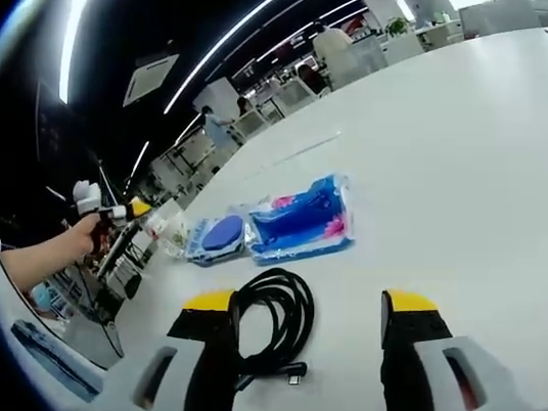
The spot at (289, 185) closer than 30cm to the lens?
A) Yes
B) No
B

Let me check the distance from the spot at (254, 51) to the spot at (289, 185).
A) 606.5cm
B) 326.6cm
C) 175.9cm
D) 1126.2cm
A

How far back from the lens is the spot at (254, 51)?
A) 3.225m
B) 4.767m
B

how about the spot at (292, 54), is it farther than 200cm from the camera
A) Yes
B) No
A

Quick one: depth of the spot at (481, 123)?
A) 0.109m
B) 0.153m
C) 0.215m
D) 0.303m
B

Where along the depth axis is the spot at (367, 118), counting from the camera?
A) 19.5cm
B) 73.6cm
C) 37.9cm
C

